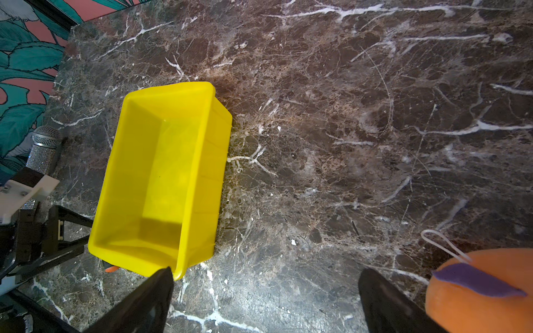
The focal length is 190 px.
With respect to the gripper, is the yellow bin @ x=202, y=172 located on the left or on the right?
left
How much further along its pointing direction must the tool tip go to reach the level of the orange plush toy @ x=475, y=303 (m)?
0.010 m
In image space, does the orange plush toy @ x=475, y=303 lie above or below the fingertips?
below
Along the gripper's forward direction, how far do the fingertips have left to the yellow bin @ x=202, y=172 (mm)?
149 mm
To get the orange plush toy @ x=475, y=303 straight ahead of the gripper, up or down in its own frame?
down
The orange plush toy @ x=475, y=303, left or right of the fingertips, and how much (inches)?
5.5 in to the right
